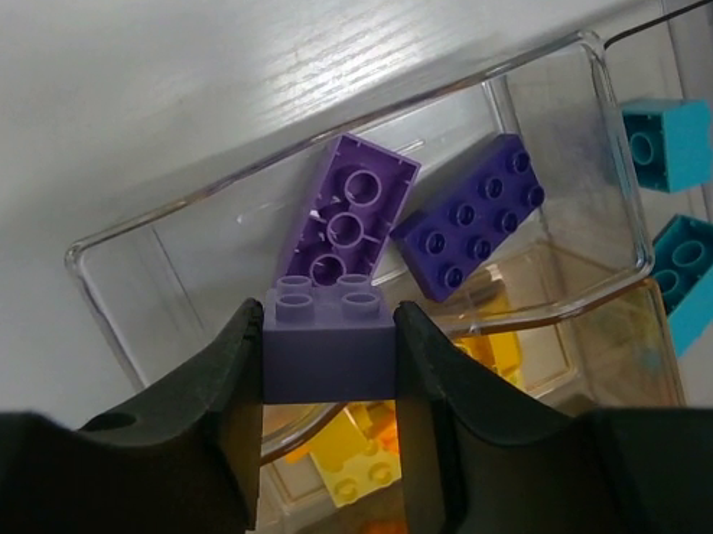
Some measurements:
<question>If I want to set a napkin beside the teal lego located at x=705, y=260 on the side away from the purple brick located at x=449, y=235, which side of the teal lego located at x=705, y=260 is that in the image, right or left?</question>
<answer>Right</answer>
<question>If someone who confuses left with right were asked to point at the object on the left here, which would they point at, the purple brick located at x=449, y=235 or the teal lego located at x=705, y=260?</question>
<answer>The teal lego</answer>
